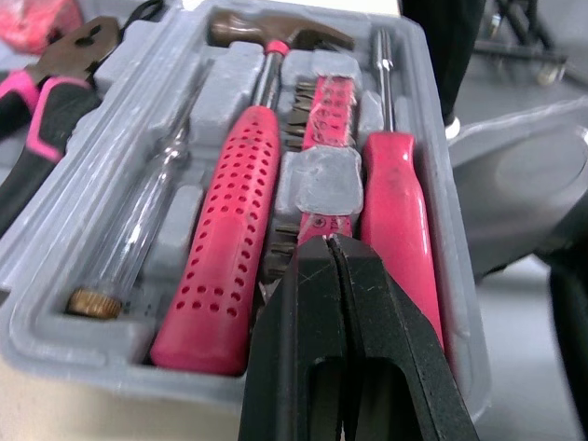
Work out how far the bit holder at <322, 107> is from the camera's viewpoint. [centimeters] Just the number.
14.9
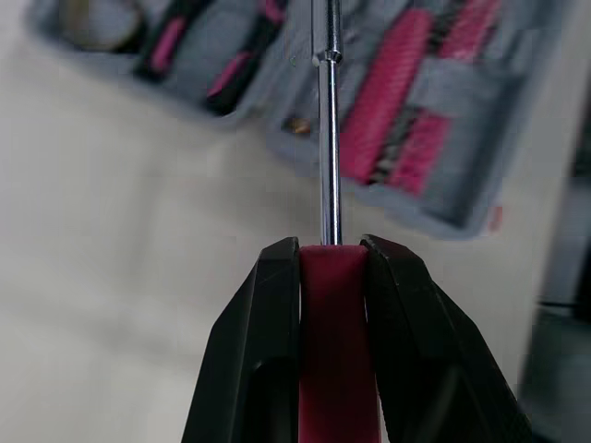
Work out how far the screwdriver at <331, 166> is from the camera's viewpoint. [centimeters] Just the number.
9.8
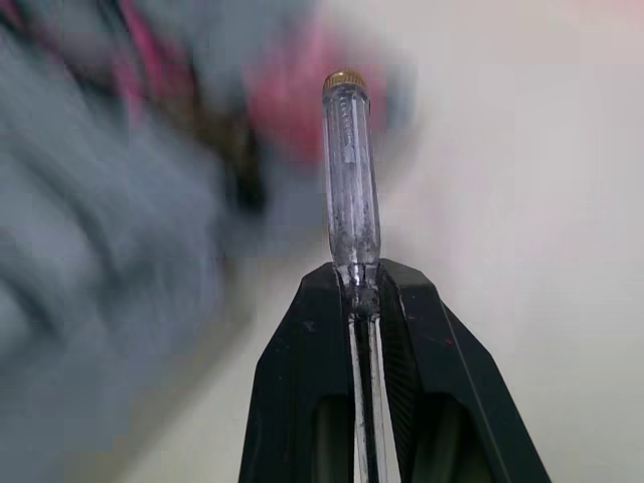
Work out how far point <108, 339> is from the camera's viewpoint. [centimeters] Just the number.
13.3
